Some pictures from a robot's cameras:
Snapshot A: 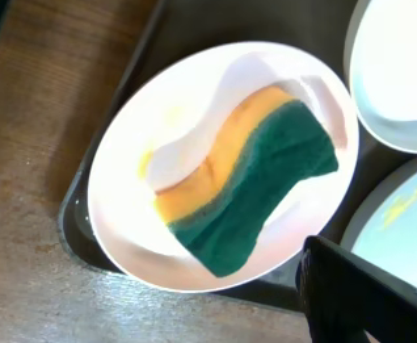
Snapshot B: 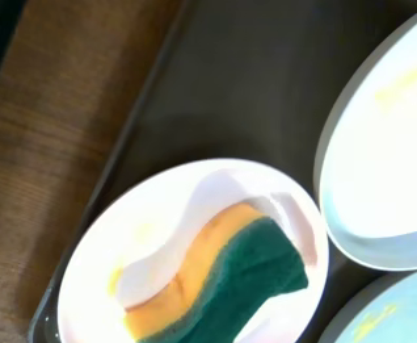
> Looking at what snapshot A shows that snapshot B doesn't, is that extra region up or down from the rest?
Down.
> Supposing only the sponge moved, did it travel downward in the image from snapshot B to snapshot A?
No.
